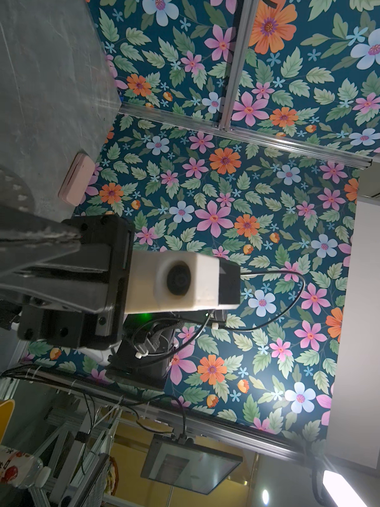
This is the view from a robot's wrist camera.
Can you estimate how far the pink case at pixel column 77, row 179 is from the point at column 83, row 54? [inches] 13.2 inches
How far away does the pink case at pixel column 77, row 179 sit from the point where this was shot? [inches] 25.4 inches
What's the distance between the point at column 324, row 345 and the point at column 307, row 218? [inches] 17.2 inches
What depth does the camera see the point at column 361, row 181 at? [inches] 34.3 inches
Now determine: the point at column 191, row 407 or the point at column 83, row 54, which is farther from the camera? the point at column 191, row 407
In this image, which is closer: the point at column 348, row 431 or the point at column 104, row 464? the point at column 104, row 464
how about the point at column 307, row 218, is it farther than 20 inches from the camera yes
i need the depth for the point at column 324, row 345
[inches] 28.6 inches
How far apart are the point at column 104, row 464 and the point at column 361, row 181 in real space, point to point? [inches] 47.2 inches
